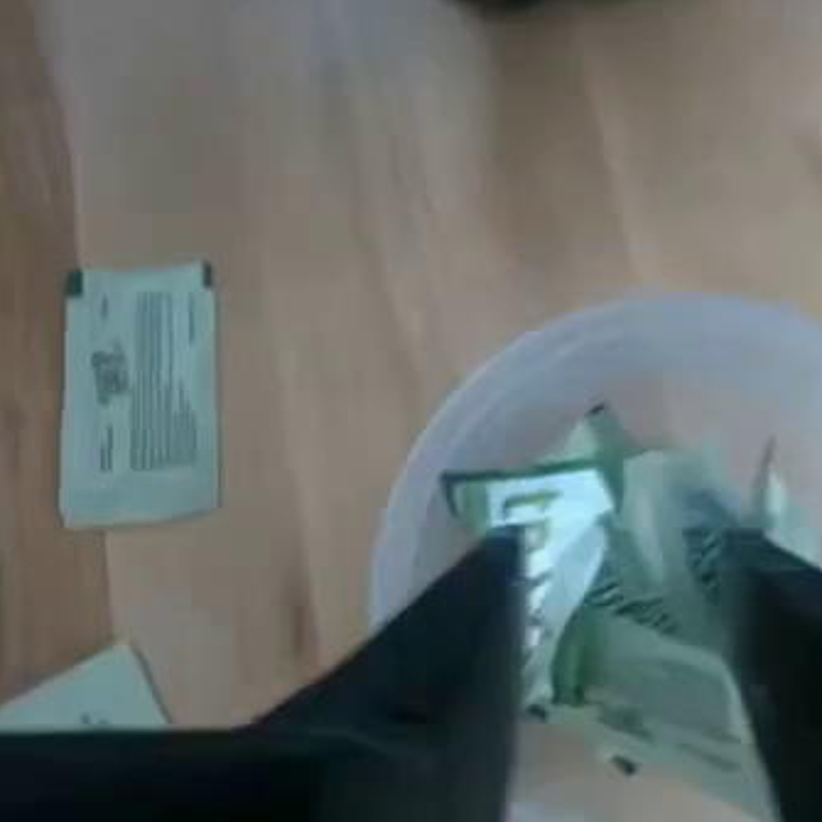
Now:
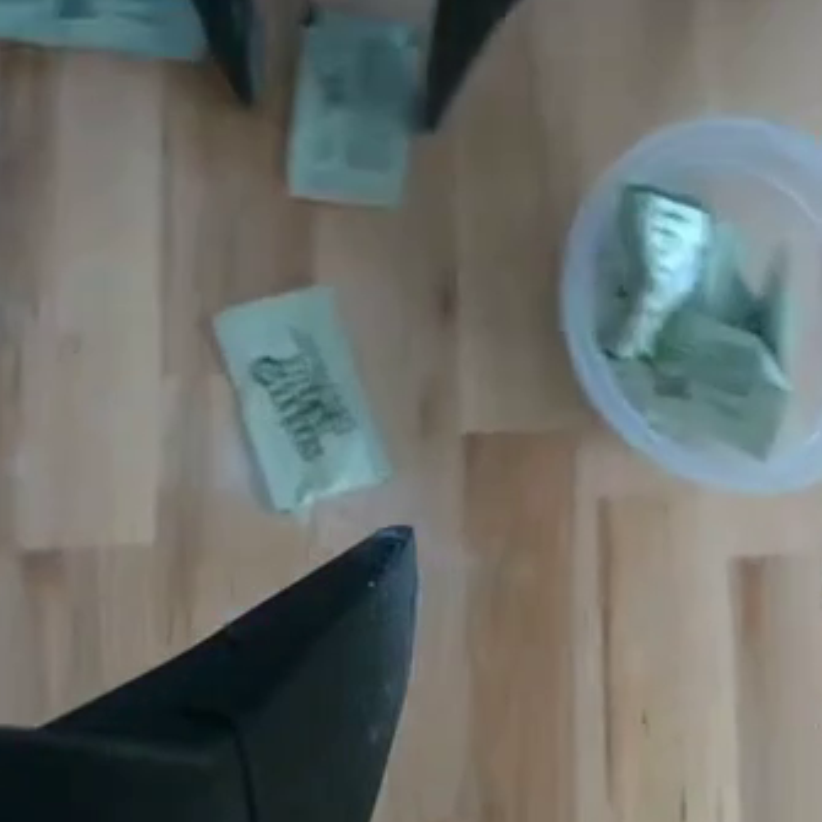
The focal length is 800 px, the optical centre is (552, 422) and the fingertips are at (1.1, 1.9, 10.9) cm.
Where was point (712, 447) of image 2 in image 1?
[704, 806]
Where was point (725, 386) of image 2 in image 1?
[699, 727]
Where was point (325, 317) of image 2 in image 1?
[131, 685]
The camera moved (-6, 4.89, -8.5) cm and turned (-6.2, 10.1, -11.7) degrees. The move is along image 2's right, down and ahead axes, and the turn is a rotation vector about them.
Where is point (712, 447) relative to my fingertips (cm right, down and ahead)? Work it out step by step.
Same point in image 1: (704, 806)
Lens distortion: small
Corrected for the turn = (704, 806) rotated by (6.2, -10.1, 11.7) degrees = (491, 709)
Disparity in y = 709 − 447 = 262 px
Pixels from centre = 709 − 422 = 287 px
Depth = (focal length × move down − pixels from centre × move ahead) ÷ disparity = (800 × 4.89 − 287 × (-8.5)) ÷ 262 = (3912 − (-2439.5)) ÷ 262 = 6351.5 ÷ 262 = 24.2 cm
Right of the camera = (x − centre x) × depth ÷ focal length = (712 − 552) × 24.2 ÷ 800 = 4.8 cm
Down from the camera = (y − centre y) × depth ÷ focal length = (447 − 422) × 24.2 ÷ 800 = 0.8 cm
From the fingertips = (right, down, depth) − fingertips = (4.8, 0.8, 24.2) − (1.1, 1.9, 10.9) = (3.7, -1.1, 13.3) cm
Would closing now pinch that exact spot? no
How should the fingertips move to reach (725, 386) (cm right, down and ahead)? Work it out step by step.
Same point in image 1: (699, 727)
Lens distortion: small
Corrected for the turn = (699, 727) rotated by (6.2, -10.1, 11.7) degrees = (501, 637)
Disparity in y = 637 − 386 = 251 px
Pixels from centre = 637 − 422 = 215 px
Depth = (focal length × move down − pixels from centre × move ahead) ÷ disparity = (800 × 4.89 − 215 × (-8.5)) ÷ 251 = (3912 − (-1827.5)) ÷ 251 = 5739.5 ÷ 251 = 22.9 cm
Right of the camera = (x − centre x) × depth ÷ focal length = (725 − 552) × 22.9 ÷ 800 = 5.0 cm
Down from the camera = (y − centre y) × depth ÷ focal length = (386 − 422) × 22.9 ÷ 800 = -1.0 cm
From the fingertips = (right, down, depth) − fingertips = (5.0, -1.0, 22.9) − (1.1, 1.9, 10.9) = (3.9, -2.9, 12.0) cm
Would closing now pinch that exact spot? no
